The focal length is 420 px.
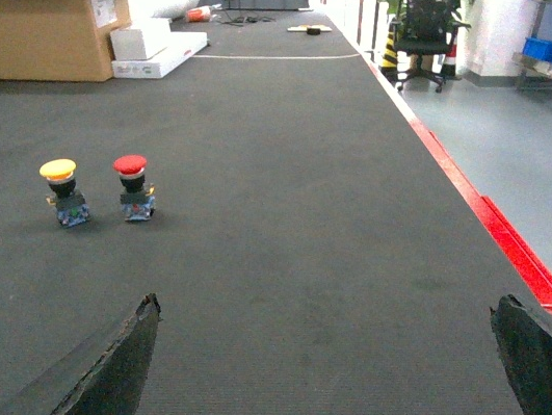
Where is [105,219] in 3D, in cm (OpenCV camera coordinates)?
(-21.7, 1.6, 53.4)

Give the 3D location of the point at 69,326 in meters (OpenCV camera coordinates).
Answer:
(-0.188, 0.108, 0.380)

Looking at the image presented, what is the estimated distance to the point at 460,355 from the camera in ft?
1.14

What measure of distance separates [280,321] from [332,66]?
1113 mm

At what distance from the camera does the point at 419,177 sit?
25.79 inches

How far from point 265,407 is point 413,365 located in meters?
0.13

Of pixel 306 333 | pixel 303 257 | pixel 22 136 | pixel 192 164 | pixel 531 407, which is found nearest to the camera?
pixel 531 407

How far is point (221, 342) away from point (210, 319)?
0.100 ft

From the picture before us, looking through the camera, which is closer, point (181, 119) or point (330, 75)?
point (181, 119)

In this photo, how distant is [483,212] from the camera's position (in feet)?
1.84

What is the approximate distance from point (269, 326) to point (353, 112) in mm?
660

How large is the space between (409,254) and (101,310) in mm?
330

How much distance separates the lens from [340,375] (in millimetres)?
333

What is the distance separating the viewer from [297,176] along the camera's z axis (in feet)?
2.15

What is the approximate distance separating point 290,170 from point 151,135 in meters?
0.30

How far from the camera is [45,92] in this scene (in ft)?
3.52

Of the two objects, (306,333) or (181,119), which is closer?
(306,333)

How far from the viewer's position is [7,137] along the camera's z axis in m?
0.80

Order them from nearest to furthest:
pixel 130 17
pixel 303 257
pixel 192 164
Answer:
1. pixel 303 257
2. pixel 192 164
3. pixel 130 17

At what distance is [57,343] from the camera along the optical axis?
1.192 feet

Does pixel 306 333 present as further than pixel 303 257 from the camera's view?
No

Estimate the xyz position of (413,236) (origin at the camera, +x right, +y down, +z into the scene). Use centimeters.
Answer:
(16.8, 3.6, 50.7)

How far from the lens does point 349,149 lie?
754 mm
